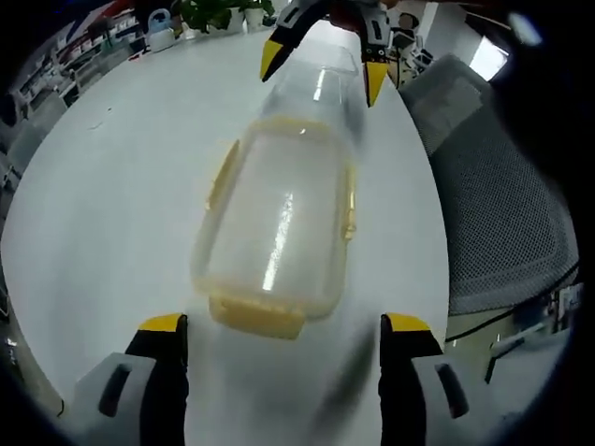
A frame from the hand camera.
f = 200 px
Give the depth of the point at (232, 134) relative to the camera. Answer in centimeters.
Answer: 19.1 cm
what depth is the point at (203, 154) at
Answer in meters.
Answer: 0.175 m
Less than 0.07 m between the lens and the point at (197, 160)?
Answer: no
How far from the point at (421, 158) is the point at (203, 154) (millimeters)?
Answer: 262 mm
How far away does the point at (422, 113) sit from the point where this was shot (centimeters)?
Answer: 28.2 cm
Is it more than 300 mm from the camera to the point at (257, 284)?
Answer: no
